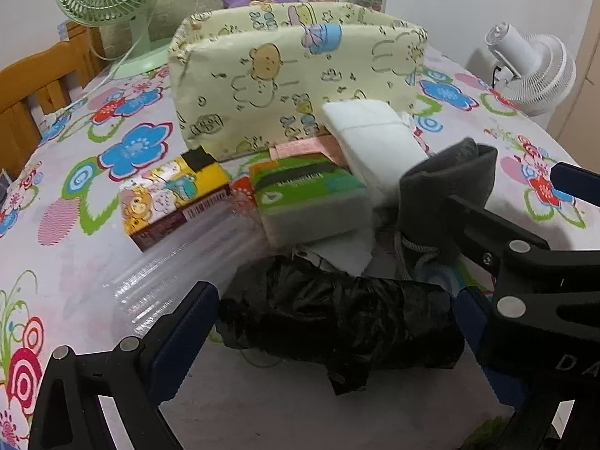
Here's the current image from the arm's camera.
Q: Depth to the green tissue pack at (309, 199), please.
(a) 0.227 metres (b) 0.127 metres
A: b
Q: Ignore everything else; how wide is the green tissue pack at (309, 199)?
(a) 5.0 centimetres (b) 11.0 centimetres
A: a
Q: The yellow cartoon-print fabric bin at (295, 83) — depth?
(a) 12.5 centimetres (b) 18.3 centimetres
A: b
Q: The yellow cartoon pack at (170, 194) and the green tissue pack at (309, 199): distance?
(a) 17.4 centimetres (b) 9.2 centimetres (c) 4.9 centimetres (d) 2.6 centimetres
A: b
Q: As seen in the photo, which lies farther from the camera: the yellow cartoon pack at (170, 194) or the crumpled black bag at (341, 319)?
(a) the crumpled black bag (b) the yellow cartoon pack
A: b
